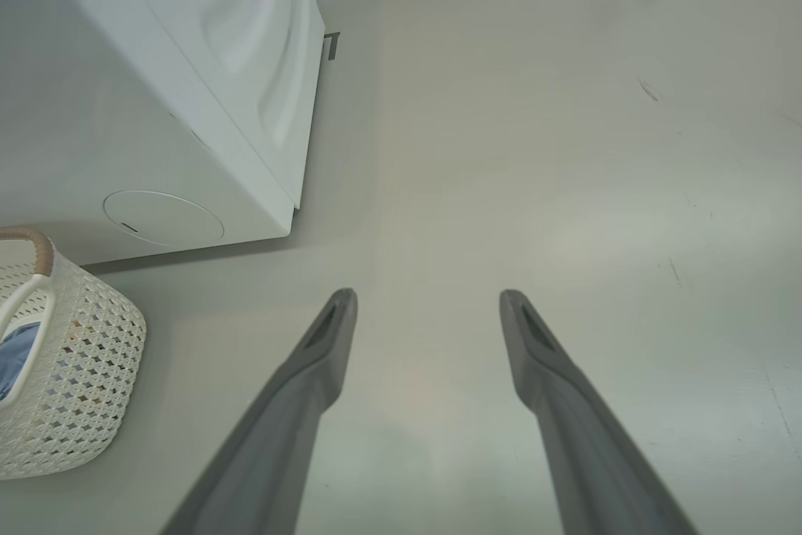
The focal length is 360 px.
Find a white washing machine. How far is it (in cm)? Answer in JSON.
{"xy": [125, 105], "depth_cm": 26.7}
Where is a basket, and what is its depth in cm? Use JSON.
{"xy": [75, 387], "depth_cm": 33.7}
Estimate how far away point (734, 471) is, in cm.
28.1
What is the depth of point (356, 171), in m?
0.52
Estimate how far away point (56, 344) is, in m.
0.32
